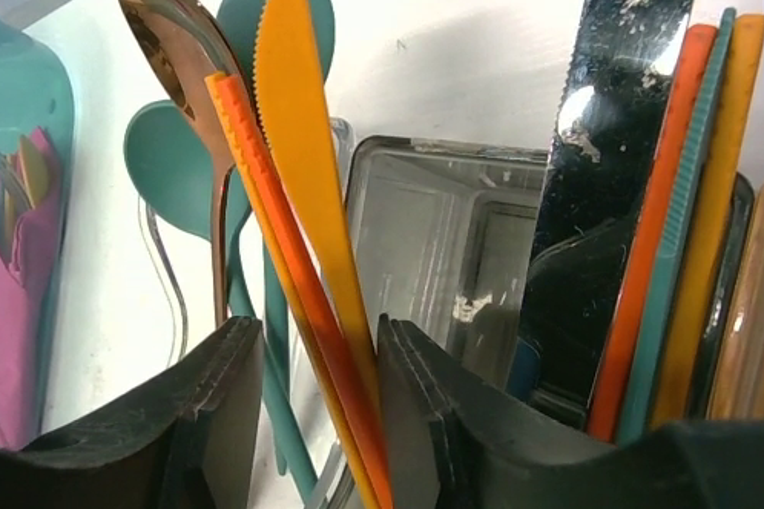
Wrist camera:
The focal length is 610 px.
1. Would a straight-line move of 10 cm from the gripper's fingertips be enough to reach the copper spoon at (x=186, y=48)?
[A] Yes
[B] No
A
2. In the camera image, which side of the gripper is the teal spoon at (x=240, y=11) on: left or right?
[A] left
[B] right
A
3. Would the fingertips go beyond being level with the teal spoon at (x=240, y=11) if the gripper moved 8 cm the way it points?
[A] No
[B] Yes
B
